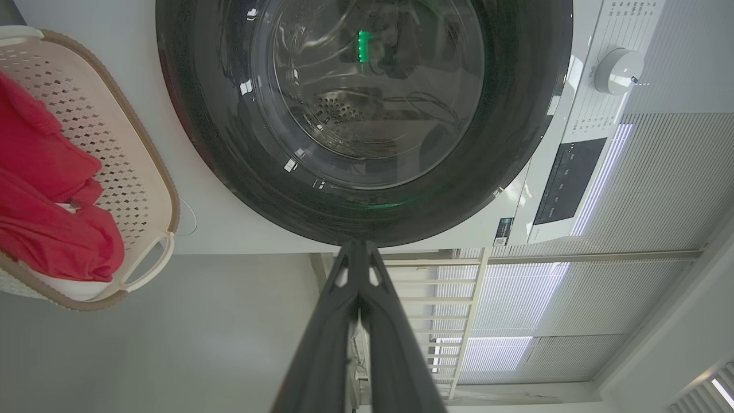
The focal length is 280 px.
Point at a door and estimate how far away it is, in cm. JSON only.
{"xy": [229, 172], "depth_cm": 40.7}
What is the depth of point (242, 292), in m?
0.926
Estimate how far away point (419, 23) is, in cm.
35.0
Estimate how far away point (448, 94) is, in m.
0.386
